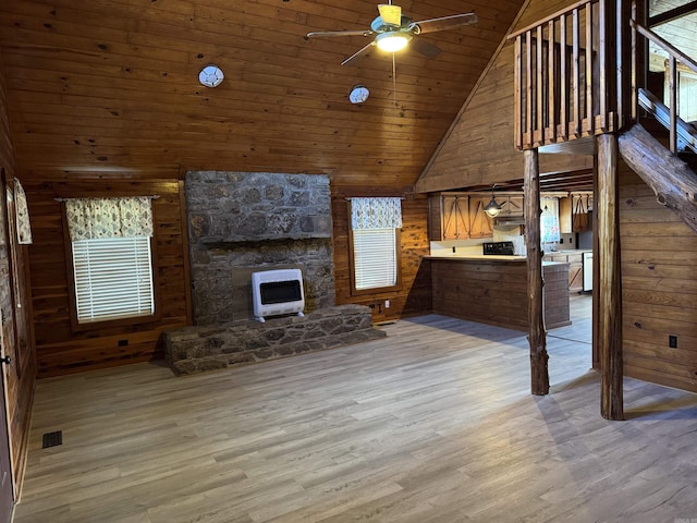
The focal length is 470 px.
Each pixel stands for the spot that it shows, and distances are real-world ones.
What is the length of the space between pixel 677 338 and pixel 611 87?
7.78 feet

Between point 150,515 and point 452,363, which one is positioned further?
point 452,363

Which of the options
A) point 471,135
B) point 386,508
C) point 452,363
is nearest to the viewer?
point 386,508

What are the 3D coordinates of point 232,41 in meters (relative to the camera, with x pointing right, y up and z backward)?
(-1.20, 2.27, -4.85)

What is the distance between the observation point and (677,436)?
11.1 ft

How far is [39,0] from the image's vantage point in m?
3.96

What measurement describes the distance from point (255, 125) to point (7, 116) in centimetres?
259

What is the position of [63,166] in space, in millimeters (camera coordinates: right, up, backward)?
(-3399, 1137, -5602)

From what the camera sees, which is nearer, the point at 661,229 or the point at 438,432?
the point at 438,432

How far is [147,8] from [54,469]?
3.92 meters

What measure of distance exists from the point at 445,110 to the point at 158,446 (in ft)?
18.9

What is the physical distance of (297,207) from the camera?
7.15 m

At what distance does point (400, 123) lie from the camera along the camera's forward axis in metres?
6.84

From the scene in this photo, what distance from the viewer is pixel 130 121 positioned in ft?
17.4

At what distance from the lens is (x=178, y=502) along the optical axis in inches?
112

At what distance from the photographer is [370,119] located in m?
6.57

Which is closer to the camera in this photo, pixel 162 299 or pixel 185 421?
pixel 185 421

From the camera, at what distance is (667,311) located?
437 cm

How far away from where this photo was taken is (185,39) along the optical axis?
4664 millimetres

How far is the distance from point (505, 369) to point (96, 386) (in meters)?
4.57

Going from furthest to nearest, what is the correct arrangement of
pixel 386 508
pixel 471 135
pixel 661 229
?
pixel 471 135, pixel 661 229, pixel 386 508

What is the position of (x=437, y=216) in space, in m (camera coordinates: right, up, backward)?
(1.61, 0.82, -8.50)

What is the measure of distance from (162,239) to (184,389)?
2243 mm
